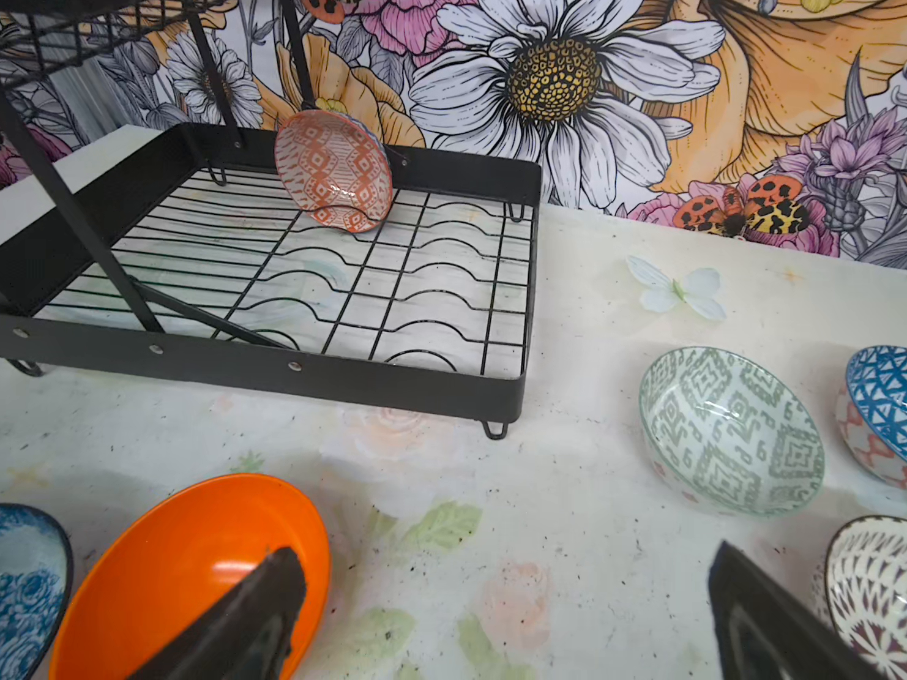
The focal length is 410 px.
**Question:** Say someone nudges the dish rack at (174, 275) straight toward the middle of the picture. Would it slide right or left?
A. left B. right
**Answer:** B

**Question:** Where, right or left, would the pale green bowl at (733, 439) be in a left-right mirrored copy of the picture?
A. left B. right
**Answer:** A

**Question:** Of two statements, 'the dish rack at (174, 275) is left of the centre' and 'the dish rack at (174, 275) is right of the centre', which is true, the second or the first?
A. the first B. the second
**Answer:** A

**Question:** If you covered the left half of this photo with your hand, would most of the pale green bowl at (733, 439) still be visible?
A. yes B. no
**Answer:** A

